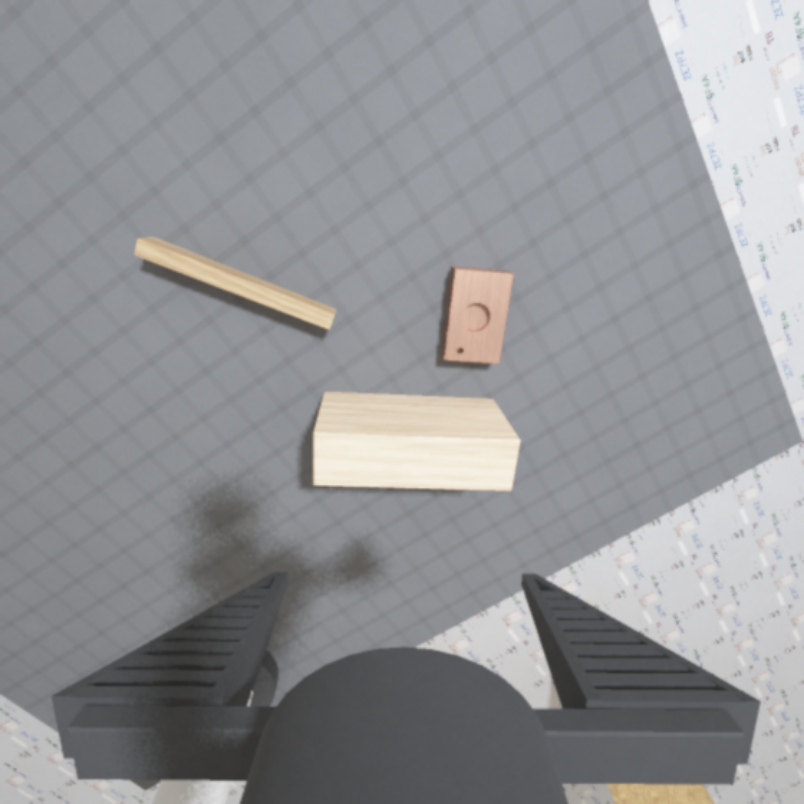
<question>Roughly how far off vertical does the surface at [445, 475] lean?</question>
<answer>90°</answer>
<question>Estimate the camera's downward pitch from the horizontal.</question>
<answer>68°</answer>
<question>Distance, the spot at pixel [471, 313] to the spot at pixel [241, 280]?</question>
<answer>15 centimetres</answer>
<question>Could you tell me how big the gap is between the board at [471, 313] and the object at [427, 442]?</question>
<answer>3 centimetres</answer>
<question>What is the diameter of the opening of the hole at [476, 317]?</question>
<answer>2 centimetres</answer>
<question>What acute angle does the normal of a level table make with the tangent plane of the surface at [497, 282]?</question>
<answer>90°</answer>
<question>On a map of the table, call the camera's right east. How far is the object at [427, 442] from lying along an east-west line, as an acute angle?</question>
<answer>4°</answer>
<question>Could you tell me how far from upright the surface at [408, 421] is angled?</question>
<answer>0°</answer>
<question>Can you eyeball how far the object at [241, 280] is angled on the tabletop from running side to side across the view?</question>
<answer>23°</answer>
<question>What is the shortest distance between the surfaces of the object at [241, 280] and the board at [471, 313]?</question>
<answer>8 centimetres</answer>
